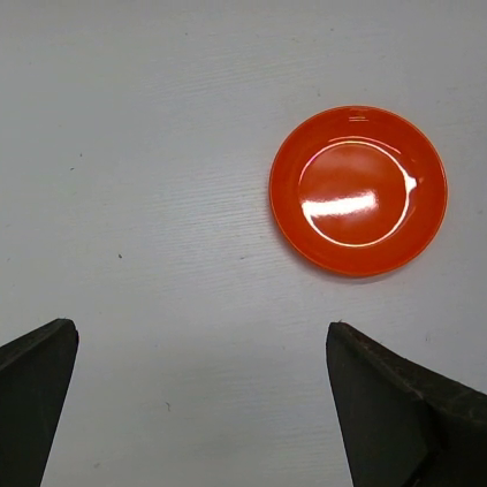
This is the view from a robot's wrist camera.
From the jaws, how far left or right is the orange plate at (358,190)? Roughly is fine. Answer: 5 in right to line up with the orange plate.
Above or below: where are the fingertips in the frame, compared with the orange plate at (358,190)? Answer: The fingertips appear below the orange plate at (358,190) in the frame.
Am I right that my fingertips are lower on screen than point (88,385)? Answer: No.
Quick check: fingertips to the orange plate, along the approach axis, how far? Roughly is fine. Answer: 9 in more.
